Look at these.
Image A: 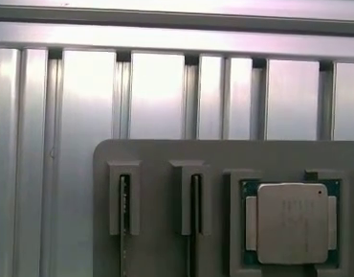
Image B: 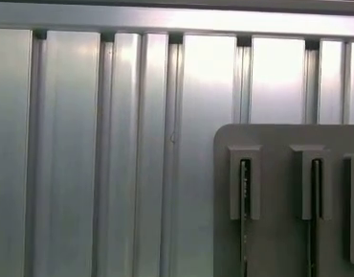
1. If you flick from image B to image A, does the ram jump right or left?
left
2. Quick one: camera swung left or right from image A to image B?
left
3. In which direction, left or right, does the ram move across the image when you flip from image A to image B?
right
